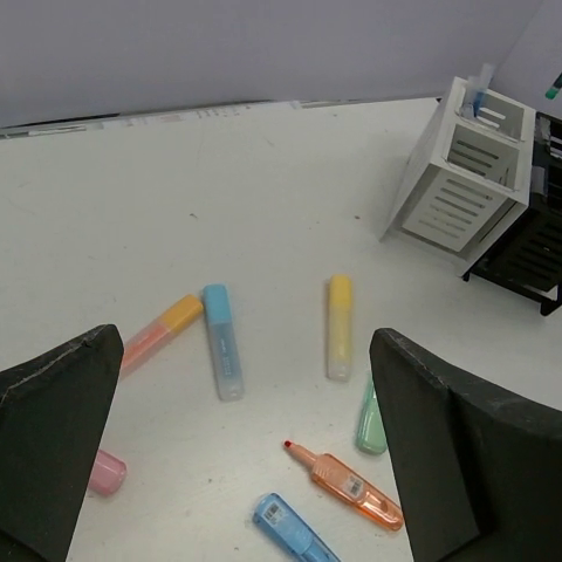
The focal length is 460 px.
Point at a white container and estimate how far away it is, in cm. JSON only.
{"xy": [463, 192], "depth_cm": 47.8}
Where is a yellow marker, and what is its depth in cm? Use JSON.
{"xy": [341, 286], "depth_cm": 49.9}
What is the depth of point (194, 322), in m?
0.46
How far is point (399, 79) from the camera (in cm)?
77.9
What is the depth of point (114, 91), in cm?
61.4
